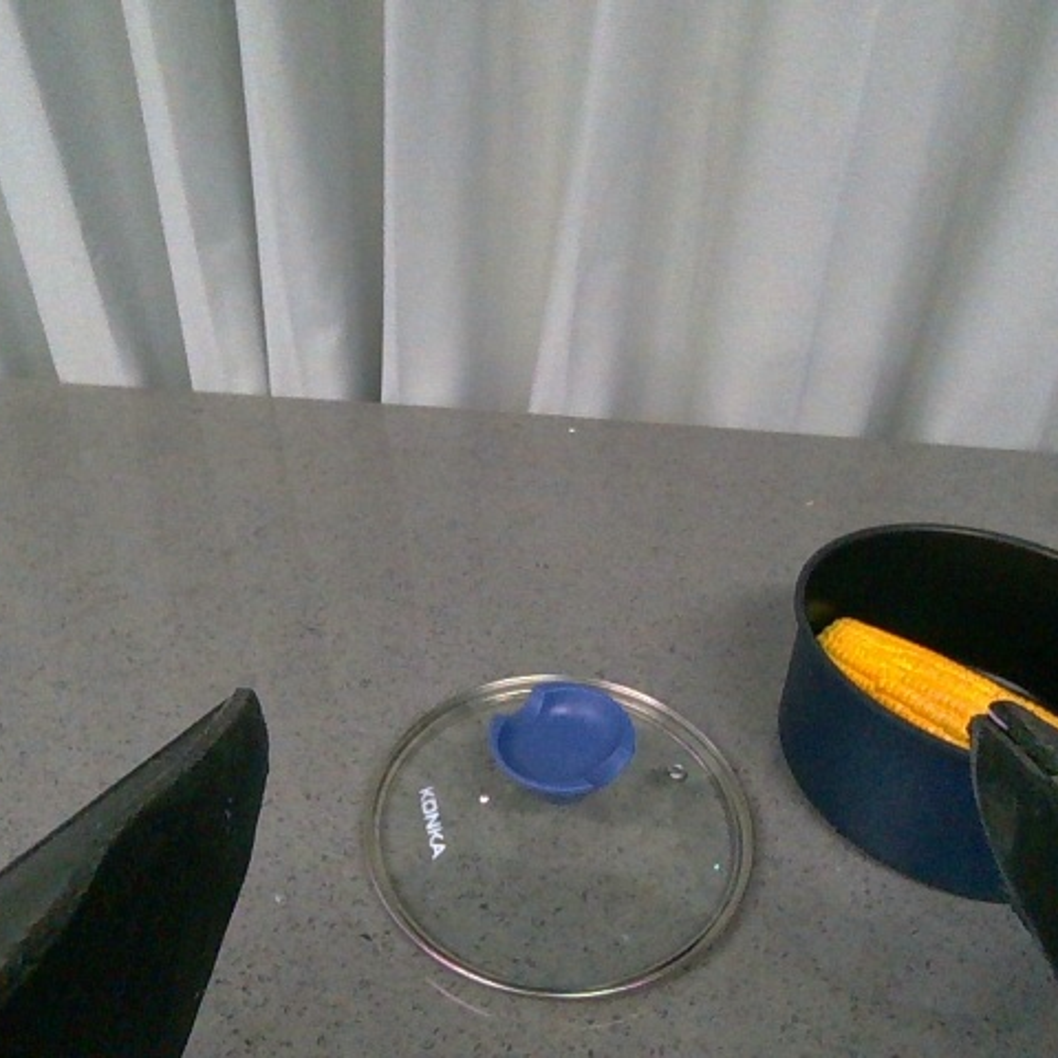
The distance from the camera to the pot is 34.3 centimetres.
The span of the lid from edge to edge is 16.7 centimetres.
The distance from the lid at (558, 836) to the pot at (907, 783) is 14.4 centimetres.
